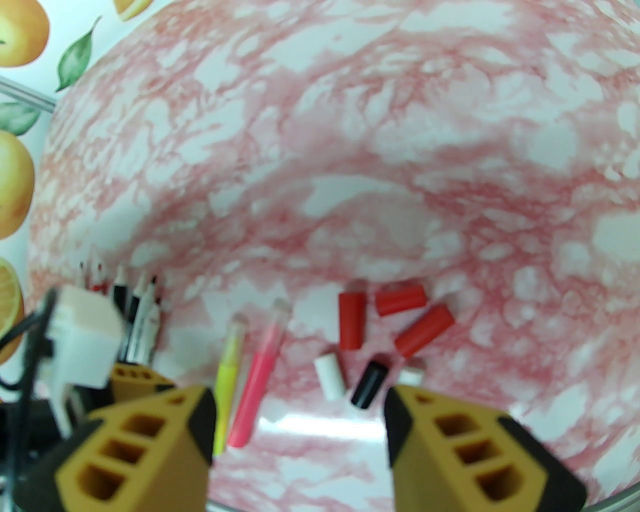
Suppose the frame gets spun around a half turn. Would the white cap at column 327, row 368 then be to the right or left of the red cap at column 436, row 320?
Right
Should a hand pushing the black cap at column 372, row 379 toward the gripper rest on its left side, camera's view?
No
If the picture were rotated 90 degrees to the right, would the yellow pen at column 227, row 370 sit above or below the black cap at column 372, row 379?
Above
